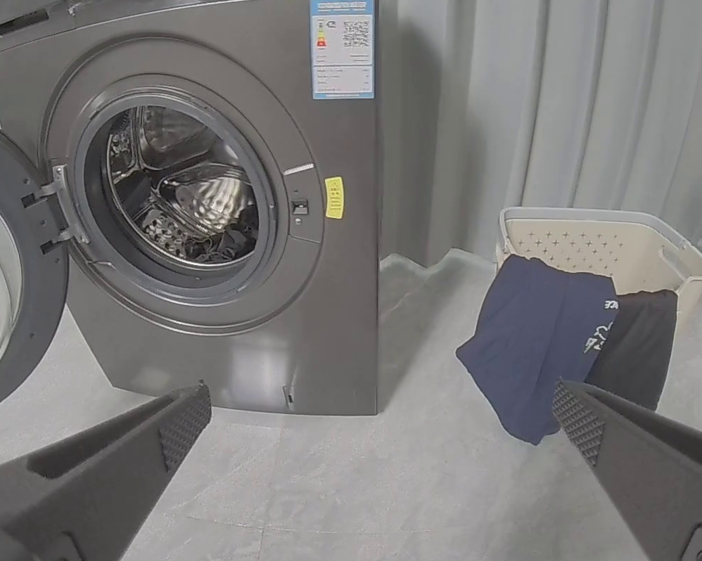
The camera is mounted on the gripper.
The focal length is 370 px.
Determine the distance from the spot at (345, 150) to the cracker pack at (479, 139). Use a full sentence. The camera can't see the cracker pack from here.
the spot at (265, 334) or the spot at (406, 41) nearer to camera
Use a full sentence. Depth-wise, of the spot at (265, 334) and the spot at (406, 41), the nearer is the spot at (265, 334).
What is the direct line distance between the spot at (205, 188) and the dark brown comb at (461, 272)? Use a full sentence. I'd need a view that shows the dark brown comb, and this one doesn't.
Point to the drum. (177, 195)
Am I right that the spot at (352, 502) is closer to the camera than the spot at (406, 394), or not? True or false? true
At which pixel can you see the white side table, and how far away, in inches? I don't see a white side table.
